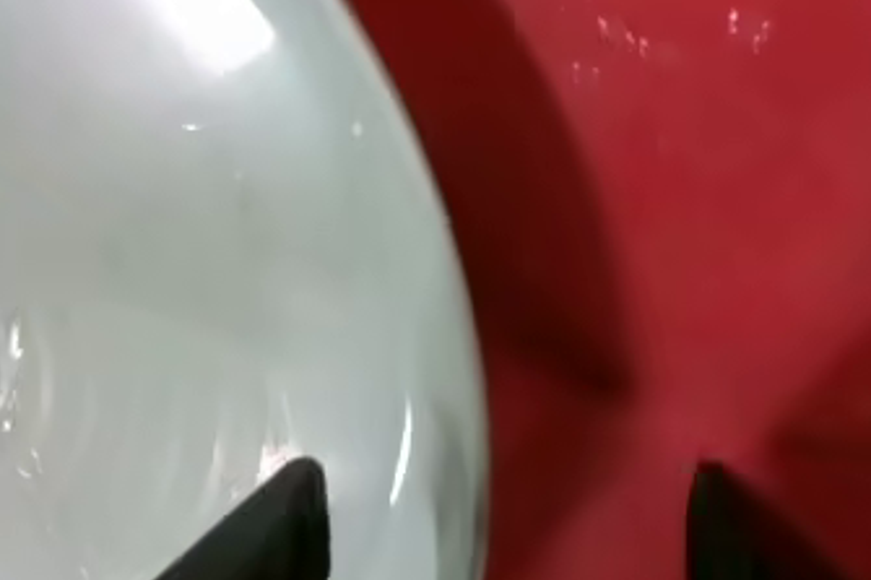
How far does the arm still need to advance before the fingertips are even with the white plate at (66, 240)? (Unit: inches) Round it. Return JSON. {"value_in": 1}
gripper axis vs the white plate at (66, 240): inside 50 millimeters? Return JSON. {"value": false}
